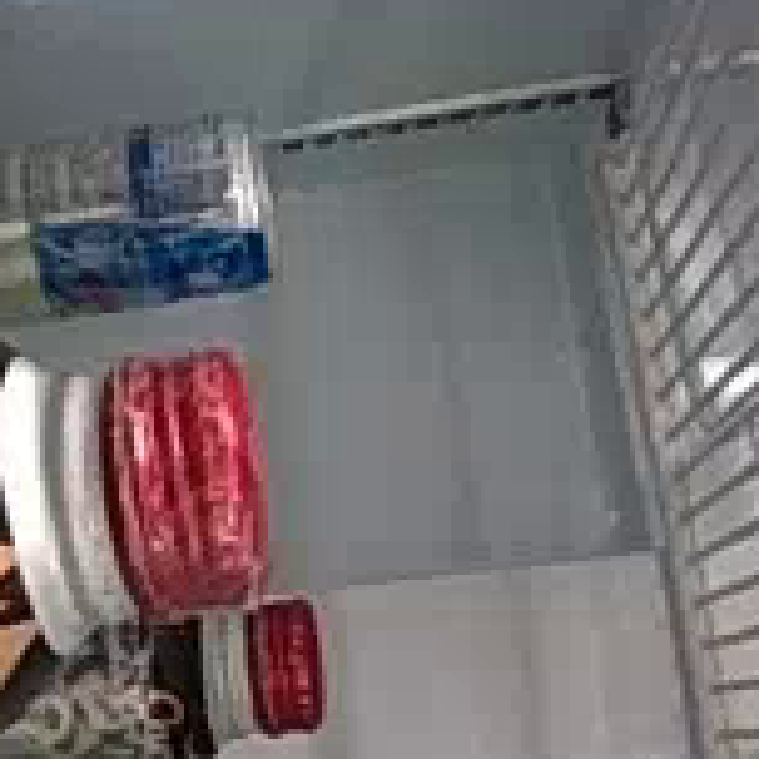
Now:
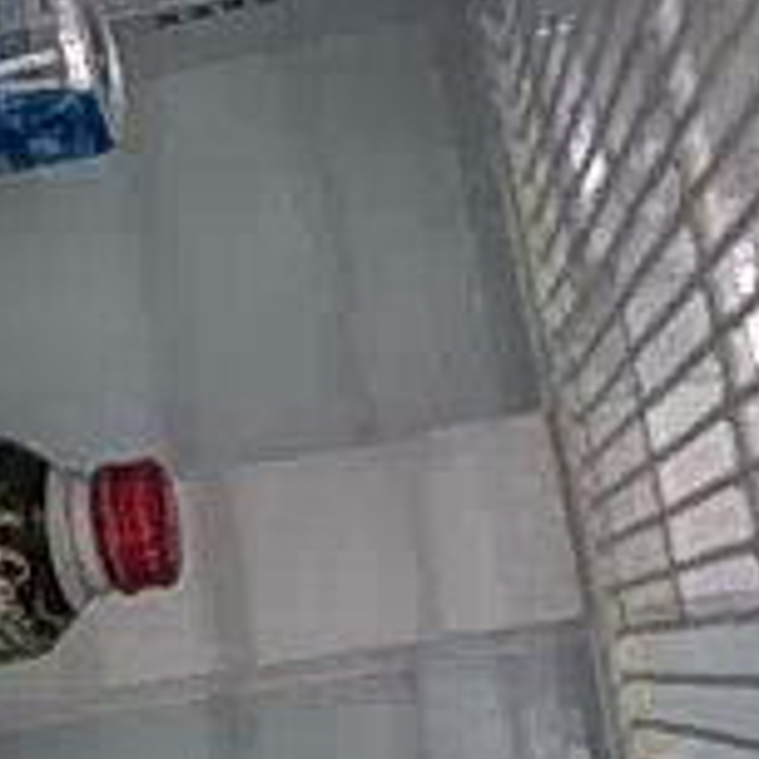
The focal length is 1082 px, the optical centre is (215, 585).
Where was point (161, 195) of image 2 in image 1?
[273, 313]
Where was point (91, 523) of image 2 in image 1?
[246, 666]
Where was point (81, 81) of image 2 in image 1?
[249, 220]
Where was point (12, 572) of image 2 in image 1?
[166, 714]
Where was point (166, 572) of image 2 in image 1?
[314, 717]
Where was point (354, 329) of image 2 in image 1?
[463, 455]
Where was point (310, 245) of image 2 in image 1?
[420, 370]
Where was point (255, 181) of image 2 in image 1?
[368, 304]
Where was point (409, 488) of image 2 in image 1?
[517, 619]
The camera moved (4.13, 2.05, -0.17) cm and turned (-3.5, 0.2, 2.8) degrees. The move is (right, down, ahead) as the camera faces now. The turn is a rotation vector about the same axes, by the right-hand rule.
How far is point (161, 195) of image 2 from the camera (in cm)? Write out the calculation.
Match in image 1: (273, 313)
Lens distortion: small
With the camera's turn undone = (273, 313) rotated by (3.5, -0.2, -2.8) degrees = (255, 239)
Parallax in x = 255 − 161 = 94 px
Pixels from centre = 255 − 215 = 40 px
Depth = (focal length × move right − pixels from centre × move ahead) ÷ parallax = (1082 × 4.13 − 40 × (-0.17)) ÷ 94 = (4468.66 − (-6.8)) ÷ 94 = 4475.46 ÷ 94 = 47.6 cm
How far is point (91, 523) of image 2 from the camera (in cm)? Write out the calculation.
Match in image 1: (246, 666)
Lens distortion: small
With the camera's turn undone = (246, 666) rotated by (3.5, -0.2, -2.8) degrees = (244, 598)
Parallax in x = 244 − 91 = 153 px
Pixels from centre = 244 − 215 = 29 px
Depth = (focal length × move right − pixels from centre × move ahead) ÷ parallax = (1082 × 4.13 − 29 × (-0.17)) ÷ 153 = (4468.66 − (-4.93)) ÷ 153 = 4473.59 ÷ 153 = 29.2 cm
